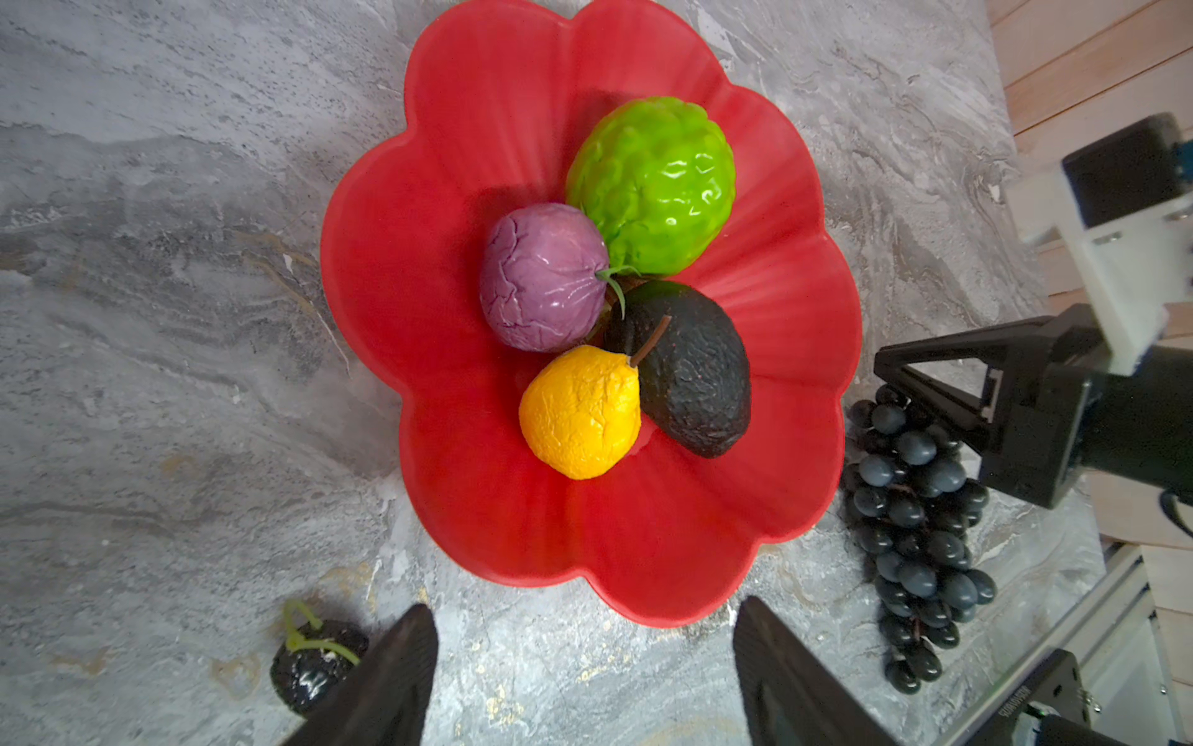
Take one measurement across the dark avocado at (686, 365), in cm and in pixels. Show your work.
Real size ≈ 8.3 cm
Opposite edges: (638, 286), (734, 442)
Apparent size = √((734 − 638)² + (442 − 286)²) = 183 px
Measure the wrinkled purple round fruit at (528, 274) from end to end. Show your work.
Real size ≈ 5.0 cm
Opposite edges: (481, 268), (606, 285)
Apparent size = √((606 − 481)² + (285 − 268)²) = 126 px
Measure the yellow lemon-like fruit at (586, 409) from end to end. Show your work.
Real size ≈ 5.4 cm
Opposite edges: (535, 455), (635, 367)
Apparent size = √((635 − 535)² + (455 − 367)²) = 133 px
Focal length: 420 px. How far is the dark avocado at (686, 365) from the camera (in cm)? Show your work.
Depth = focal length × real size / apparent size = 420 × 8.3 / 183 = 19.0 cm
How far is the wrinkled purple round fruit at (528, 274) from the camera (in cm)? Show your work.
Depth = focal length × real size / apparent size = 420 × 5.0 / 126 = 16.7 cm
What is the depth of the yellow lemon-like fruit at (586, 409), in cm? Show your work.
Depth = focal length × real size / apparent size = 420 × 5.4 / 133 = 17.1 cm
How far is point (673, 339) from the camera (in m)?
0.177
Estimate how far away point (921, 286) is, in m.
0.353
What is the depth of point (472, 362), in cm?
18.5
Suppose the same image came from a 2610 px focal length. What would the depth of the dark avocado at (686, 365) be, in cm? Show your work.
Depth = focal length × real size / apparent size = 2610 × 8.3 / 183 = 118.4 cm
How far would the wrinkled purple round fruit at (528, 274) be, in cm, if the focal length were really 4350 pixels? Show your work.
Depth = focal length × real size / apparent size = 4350 × 5.0 / 126 = 172.6 cm
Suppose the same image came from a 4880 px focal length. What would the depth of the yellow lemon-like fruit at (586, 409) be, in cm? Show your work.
Depth = focal length × real size / apparent size = 4880 × 5.4 / 133 = 198.1 cm
